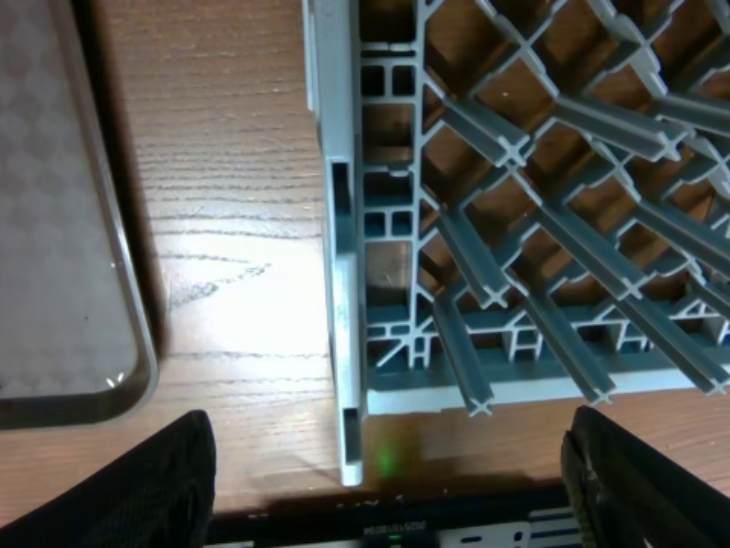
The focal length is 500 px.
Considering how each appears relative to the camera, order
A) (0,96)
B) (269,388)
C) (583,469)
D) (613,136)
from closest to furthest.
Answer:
(583,469) < (613,136) < (0,96) < (269,388)

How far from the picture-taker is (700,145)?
0.233 meters

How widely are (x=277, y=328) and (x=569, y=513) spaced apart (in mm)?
253

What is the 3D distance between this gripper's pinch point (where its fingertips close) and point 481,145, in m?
0.111

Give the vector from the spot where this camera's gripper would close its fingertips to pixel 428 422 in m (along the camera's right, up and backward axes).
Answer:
(0.040, -0.066, -0.240)

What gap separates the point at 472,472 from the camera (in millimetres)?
362

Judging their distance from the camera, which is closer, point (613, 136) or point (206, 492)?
point (206, 492)

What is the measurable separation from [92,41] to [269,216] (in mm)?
107

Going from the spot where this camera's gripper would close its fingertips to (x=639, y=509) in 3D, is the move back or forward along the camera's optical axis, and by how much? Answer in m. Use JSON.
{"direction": "back", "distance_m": 0.031}

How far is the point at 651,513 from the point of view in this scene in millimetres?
61

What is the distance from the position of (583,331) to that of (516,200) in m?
0.100

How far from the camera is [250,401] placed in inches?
12.33

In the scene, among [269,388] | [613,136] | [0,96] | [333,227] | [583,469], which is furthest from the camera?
[269,388]

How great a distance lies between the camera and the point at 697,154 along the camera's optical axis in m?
0.240

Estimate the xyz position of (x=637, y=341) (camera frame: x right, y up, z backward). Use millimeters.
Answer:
(168, -42, -297)

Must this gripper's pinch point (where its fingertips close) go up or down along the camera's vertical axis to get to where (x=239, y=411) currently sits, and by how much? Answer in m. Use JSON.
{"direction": "down", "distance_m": 0.053}

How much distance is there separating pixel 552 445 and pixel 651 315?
0.144 metres

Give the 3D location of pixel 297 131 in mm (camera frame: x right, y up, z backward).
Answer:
(-32, 68, -237)

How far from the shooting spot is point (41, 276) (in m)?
0.260

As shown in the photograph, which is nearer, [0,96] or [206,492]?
[206,492]

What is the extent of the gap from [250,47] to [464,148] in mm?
109

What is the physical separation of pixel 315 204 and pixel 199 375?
0.130 metres

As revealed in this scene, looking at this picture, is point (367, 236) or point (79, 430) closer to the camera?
point (367, 236)

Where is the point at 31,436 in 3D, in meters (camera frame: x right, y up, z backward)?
(-0.208, -0.101, -0.313)

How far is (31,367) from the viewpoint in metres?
0.286

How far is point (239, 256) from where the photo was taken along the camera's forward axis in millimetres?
266

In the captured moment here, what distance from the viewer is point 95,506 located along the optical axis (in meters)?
0.063
